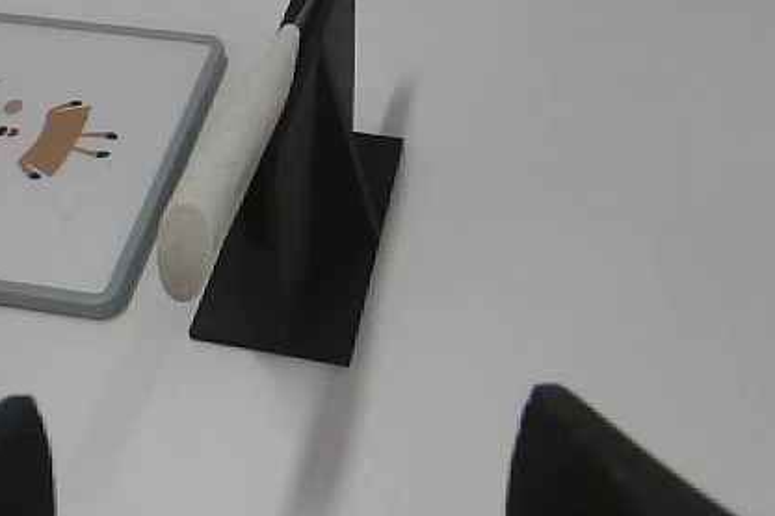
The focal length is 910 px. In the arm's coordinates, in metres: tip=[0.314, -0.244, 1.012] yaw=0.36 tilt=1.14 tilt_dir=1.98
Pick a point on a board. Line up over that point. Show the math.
Board: pixel (64, 123)
Going straight down, the gripper lands: below the picture
Offset right in the picture: about -0.142 m
Offset up in the picture: about 0.349 m
Picture right, in the arm's axes = (cos(yaw), sin(yaw)) = (cos(0.36), sin(0.36)) = (0.936, 0.352)
Picture up, in the arm's axes = (-sin(yaw), cos(yaw)) = (-0.352, 0.936)
Move = offset right * picture right + offset up * picture up = -0.142 * (0.936, 0.352) + 0.349 * (-0.352, 0.936) = (-0.256, 0.277) m
Target = tip + move = (0.314, -0.244) + (-0.256, 0.277) = (0.058, 0.033) m
Length of the move = sqrt((-0.256)^2 + 0.277^2) = 0.377 m
Lined up before moving (within 0.02 m)? 0.377 >= 0.02, so no
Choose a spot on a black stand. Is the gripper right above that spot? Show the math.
Black stand: pixel (287, 286)
Going straight down, the gripper lands: below the picture
Offset right in the picture: about -0.014 m
Offset up in the picture: about 0.192 m
Picture right, in the arm's axes = (cos(yaw), sin(yaw)) = (cos(0.36), sin(0.36)) = (0.936, 0.352)
Picture up, in the arm's axes = (-sin(yaw), cos(yaw)) = (-0.352, 0.936)
Move = offset right * picture right + offset up * picture up = -0.014 * (0.936, 0.352) + 0.192 * (-0.352, 0.936) = (-0.081, 0.175) m
Target = tip + move = (0.314, -0.244) + (-0.081, 0.175) = (0.233, -0.069) m
Length of the move = sqrt((-0.081)^2 + 0.175^2) = 0.193 m
Lined up (within 0.02 m)? 0.193 >= 0.02, so no
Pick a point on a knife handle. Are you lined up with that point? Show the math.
Knife handle: pixel (209, 193)
Going straight down, the gripper lands: below the picture
Offset right in the picture: about -0.030 m
Offset up in the picture: about 0.146 m
Picture right, in the arm's axes = (cos(yaw), sin(yaw)) = (cos(0.36), sin(0.36)) = (0.936, 0.352)
Picture up, in the arm's axes = (-sin(yaw), cos(yaw)) = (-0.352, 0.936)
Move = offset right * picture right + offset up * picture up = -0.030 * (0.936, 0.352) + 0.146 * (-0.352, 0.936) = (-0.079, 0.126) m
Target = tip + move = (0.314, -0.244) + (-0.079, 0.126) = (0.235, -0.118) m
Length of the move = sqrt((-0.079)^2 + 0.126^2) = 0.149 m
Lined up (within 0.02 m)? 0.149 >= 0.02, so no
